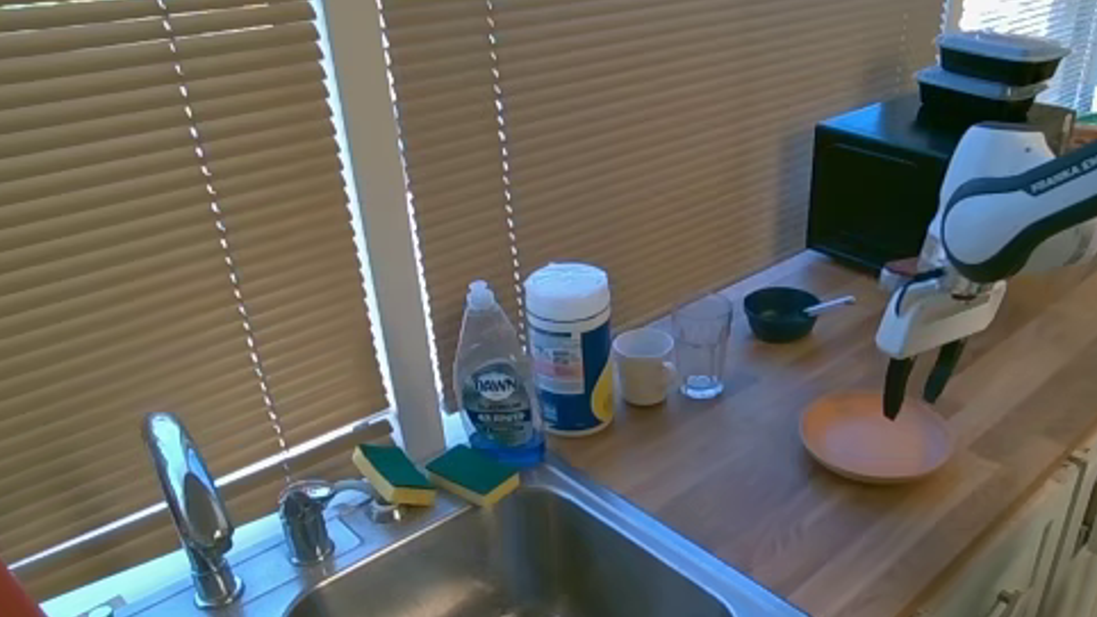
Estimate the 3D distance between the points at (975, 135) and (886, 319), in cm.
21.0
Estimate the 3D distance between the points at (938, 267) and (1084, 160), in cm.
23.9
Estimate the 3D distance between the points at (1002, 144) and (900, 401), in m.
0.309
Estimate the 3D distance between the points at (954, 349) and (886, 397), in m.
0.106
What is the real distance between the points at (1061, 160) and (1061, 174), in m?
0.012
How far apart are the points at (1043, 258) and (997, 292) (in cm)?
21.7
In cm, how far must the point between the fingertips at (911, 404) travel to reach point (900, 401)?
5.4
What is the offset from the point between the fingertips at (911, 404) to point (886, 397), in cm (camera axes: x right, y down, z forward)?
-4.0, -0.9, -3.6
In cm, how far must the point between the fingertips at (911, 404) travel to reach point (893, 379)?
7.4
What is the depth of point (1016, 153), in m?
0.921
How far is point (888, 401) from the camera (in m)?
1.081
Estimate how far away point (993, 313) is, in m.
1.101
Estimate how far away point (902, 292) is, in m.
0.972
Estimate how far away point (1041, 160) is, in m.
0.910
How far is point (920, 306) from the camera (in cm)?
98.0
